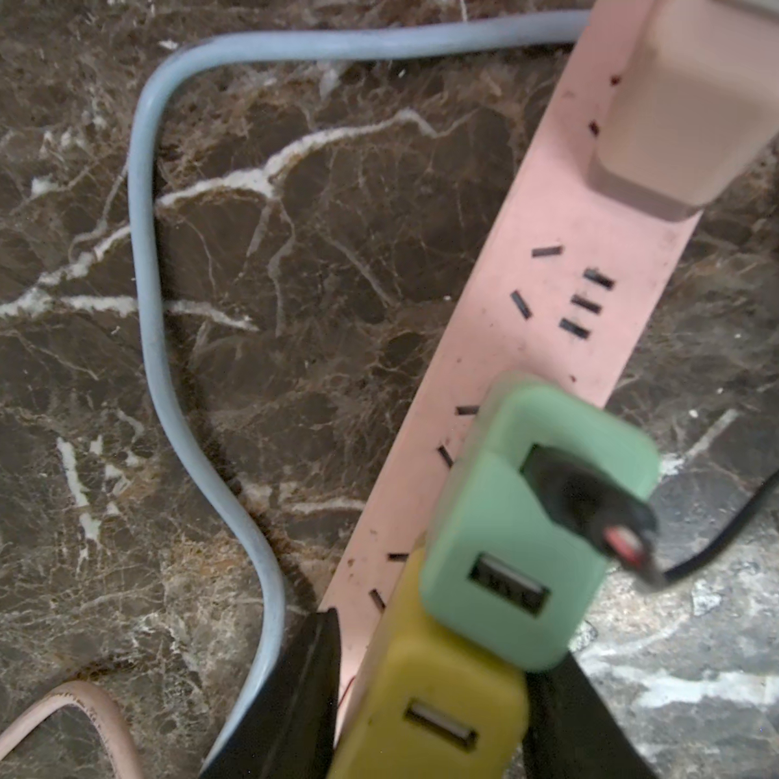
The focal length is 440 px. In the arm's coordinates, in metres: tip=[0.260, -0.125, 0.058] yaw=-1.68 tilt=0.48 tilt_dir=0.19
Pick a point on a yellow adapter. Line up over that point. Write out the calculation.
Yellow adapter: pixel (432, 715)
Going straight down, the gripper lands at: (423, 636)
Offset right in the picture: about 0.005 m
Offset up in the picture: about 0.003 m
Picture right, in the arm's axes = (cos(yaw), sin(yaw)) = (cos(-1.68), sin(-1.68)) = (-0.109, -0.994)
Picture up, in the arm's axes = (-sin(yaw), cos(yaw)) = (0.994, -0.109)
Move = offset right * picture right + offset up * picture up = 0.005 * (-0.109, -0.994) + 0.003 * (0.994, -0.109) = (0.002, -0.005) m
Goal = tip + move = (0.260, -0.125) + (0.002, -0.005) = (0.262, -0.130) m
Length of the move = sqrt(0.002^2 + (-0.005)^2) = 0.005 m
Already lined up (within 0.02 m)? 0.005 < 0.02, so yes
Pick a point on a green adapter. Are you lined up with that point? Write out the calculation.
Green adapter: pixel (521, 512)
Going straight down, the gripper lands at: (423, 636)
Offset right in the picture: about 0.018 m
Offset up in the picture: about 0.033 m
Picture right, in the arm's axes = (cos(yaw), sin(yaw)) = (cos(-1.68), sin(-1.68)) = (-0.109, -0.994)
Picture up, in the arm's axes = (-sin(yaw), cos(yaw)) = (0.994, -0.109)
Move = offset right * picture right + offset up * picture up = 0.018 * (-0.109, -0.994) + 0.033 * (0.994, -0.109) = (0.031, -0.021) m
Goal = tip + move = (0.260, -0.125) + (0.031, -0.021) = (0.291, -0.146) m
Length of the move = sqrt(0.031^2 + (-0.021)^2) = 0.037 m
Lined up (within 0.02 m)? 0.037 >= 0.02, so no
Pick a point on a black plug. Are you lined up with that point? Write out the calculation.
Black plug: pixel (581, 500)
Going straight down, the gripper lands at: (423, 636)
Offset right in the picture: about 0.026 m
Offset up in the picture: about 0.037 m
Picture right, in the arm's axes = (cos(yaw), sin(yaw)) = (cos(-1.68), sin(-1.68)) = (-0.109, -0.994)
Picture up, in the arm's axes = (-sin(yaw), cos(yaw)) = (0.994, -0.109)
Move = offset right * picture right + offset up * picture up = 0.026 * (-0.109, -0.994) + 0.037 * (0.994, -0.109) = (0.034, -0.030) m
Goal = tip + move = (0.260, -0.125) + (0.034, -0.030) = (0.294, -0.155) m
Length of the move = sqrt(0.034^2 + (-0.030)^2) = 0.045 m
Lined up (within 0.02 m)? 0.045 >= 0.02, so no
